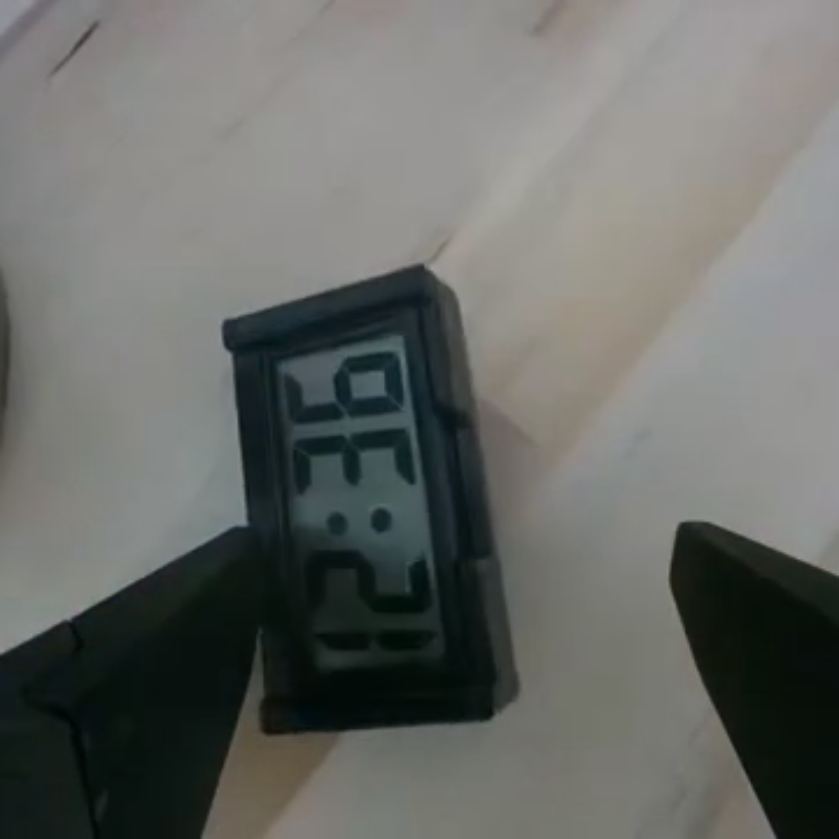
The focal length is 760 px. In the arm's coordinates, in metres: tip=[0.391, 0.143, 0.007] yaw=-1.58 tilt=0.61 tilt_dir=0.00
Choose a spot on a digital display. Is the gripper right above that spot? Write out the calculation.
Digital display: at (369, 504)
Where the gripper would land: (480, 558)
Error right in the picture ≈ -0.016 m
Error up in the picture ≈ 0.008 m
Picture right, in the arm's axes = (cos(yaw), sin(yaw)) = (cos(-1.58), sin(-1.58)) = (-0.009, -1.000)
Picture up, in the arm's axes = (-sin(yaw), cos(yaw)) = (1.000, -0.009)
Move = error right × picture right + error up × picture up = -0.016 × (-0.009, -1.000) + 0.008 × (1.000, -0.009) = (0.008, 0.016) m
Goal = tip + move = (0.391, 0.143) + (0.008, 0.016) = (0.399, 0.159) m
Distance to move = √(0.008² + 0.016²) = 0.018 m
Lined up (within 0.02 m)? 0.018 < 0.02, so yes
